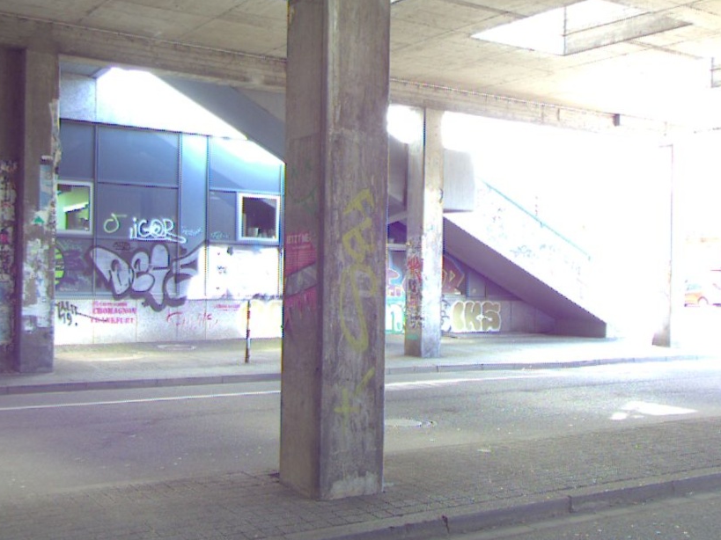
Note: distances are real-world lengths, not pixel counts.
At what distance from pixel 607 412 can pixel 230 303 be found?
10075 mm

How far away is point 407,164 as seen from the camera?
16164 mm

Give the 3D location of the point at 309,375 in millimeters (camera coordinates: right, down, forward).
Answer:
(-313, 616, 5232)

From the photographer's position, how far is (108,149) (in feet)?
53.7

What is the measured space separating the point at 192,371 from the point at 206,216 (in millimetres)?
5822

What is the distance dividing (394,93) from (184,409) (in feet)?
27.3

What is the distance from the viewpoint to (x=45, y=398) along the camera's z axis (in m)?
9.65

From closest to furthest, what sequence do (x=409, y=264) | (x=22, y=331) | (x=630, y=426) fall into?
(x=630, y=426) < (x=22, y=331) < (x=409, y=264)

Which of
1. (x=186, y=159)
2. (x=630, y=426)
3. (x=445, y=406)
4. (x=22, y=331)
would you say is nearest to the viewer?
(x=630, y=426)

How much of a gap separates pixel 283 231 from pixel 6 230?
807 cm

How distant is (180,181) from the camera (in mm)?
17220

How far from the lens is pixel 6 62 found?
39.5 feet

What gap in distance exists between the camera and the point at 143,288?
661 inches

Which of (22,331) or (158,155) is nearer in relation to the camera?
(22,331)

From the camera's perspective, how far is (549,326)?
22168 millimetres

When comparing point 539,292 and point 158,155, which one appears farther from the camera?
point 539,292

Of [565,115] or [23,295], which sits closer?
[23,295]

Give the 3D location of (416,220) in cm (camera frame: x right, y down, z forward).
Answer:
(101, -88, 1596)

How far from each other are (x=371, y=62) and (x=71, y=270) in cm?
1200

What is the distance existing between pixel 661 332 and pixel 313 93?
1662cm

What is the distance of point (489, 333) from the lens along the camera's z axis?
1945 centimetres

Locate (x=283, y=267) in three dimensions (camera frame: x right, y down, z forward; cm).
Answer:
(-50, -1, 551)

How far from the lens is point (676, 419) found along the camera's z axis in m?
8.21
